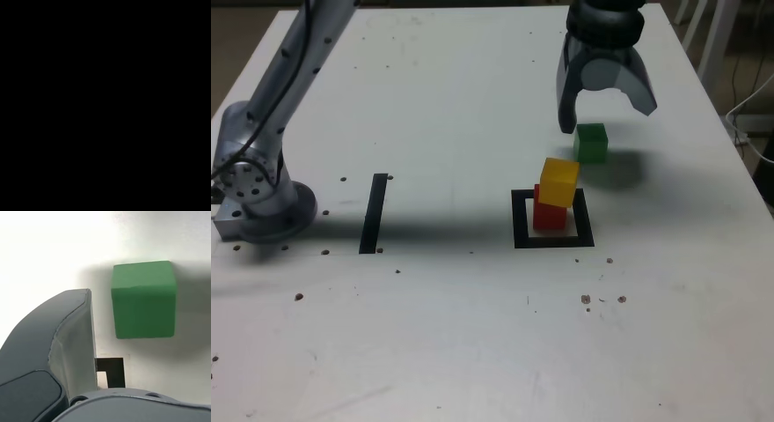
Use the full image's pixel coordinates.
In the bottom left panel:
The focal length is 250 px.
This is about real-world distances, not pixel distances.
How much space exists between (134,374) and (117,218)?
5.86 inches

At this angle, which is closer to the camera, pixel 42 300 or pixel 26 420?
pixel 26 420

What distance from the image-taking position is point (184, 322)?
0.685ft

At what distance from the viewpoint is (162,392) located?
257 mm

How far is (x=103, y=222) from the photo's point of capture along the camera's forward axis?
169 millimetres

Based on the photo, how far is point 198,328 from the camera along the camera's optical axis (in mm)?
211

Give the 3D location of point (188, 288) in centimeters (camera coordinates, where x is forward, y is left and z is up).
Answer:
(19.2, -6.3, 2.1)

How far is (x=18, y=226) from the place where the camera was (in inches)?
6.89

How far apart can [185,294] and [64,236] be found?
102 mm

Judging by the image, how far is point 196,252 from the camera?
0.578ft

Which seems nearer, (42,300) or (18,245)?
(18,245)

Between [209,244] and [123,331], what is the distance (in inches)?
3.31

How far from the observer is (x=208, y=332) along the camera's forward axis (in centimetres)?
21.2

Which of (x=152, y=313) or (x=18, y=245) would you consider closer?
(x=152, y=313)

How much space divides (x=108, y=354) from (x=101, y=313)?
0.047 m

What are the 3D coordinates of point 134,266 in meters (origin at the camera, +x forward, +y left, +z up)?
(0.177, -0.021, 0.036)

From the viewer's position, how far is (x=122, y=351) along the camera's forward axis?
0.232 m
